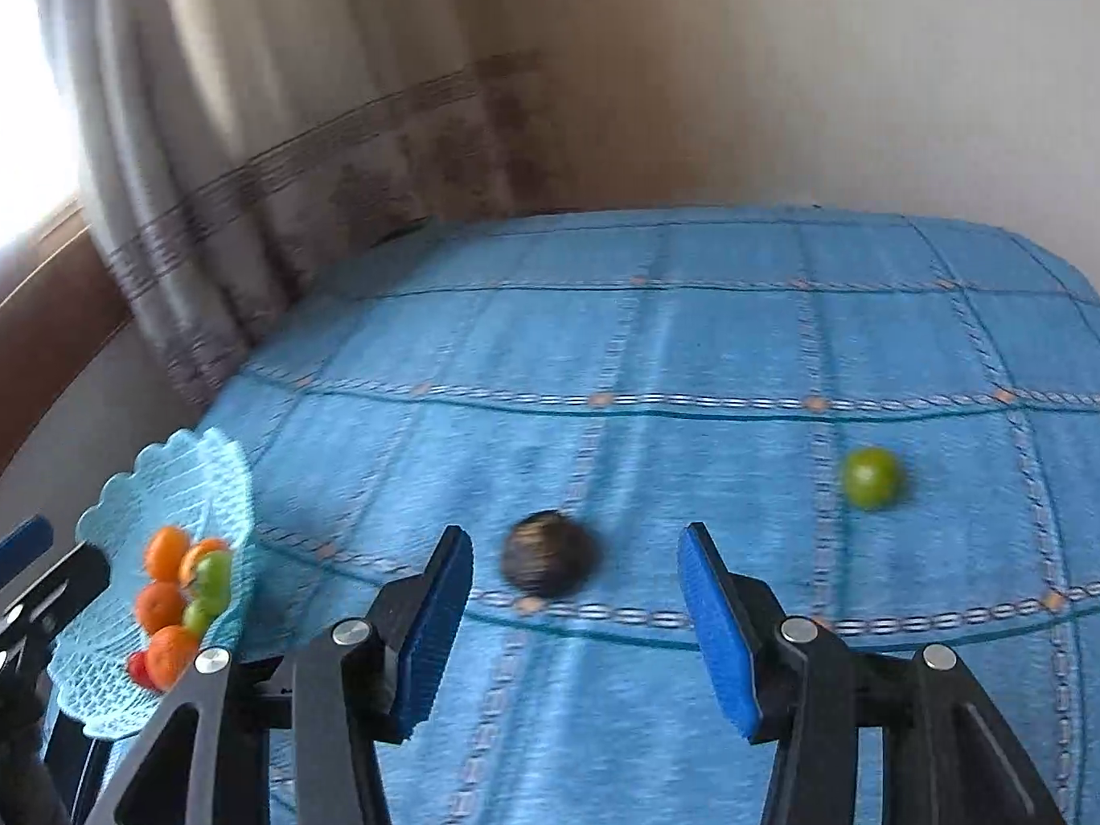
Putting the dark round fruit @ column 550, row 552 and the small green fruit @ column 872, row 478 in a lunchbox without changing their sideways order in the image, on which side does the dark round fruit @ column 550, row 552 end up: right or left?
left
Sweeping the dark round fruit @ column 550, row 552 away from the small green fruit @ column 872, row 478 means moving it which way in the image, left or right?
left
